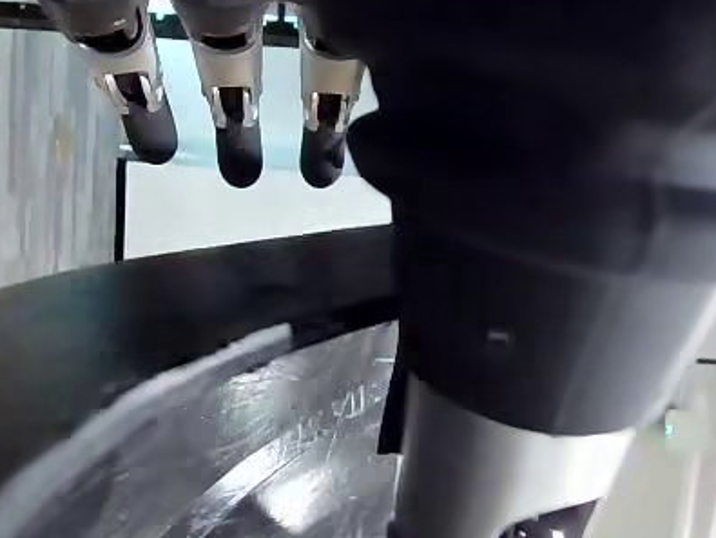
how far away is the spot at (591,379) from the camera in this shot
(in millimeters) About 72 mm from the camera.
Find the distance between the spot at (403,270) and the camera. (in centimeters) Its depth is about 8.1 cm.
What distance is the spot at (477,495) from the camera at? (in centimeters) The camera is 8.7 cm from the spot at (477,495).
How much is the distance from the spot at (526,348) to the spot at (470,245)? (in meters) It's about 0.015 m.
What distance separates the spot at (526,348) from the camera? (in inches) Maybe 2.8 in.
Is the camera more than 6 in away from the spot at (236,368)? No.
